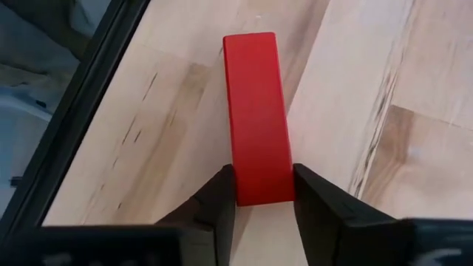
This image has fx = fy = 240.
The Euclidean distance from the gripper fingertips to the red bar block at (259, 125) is 23 millimetres.
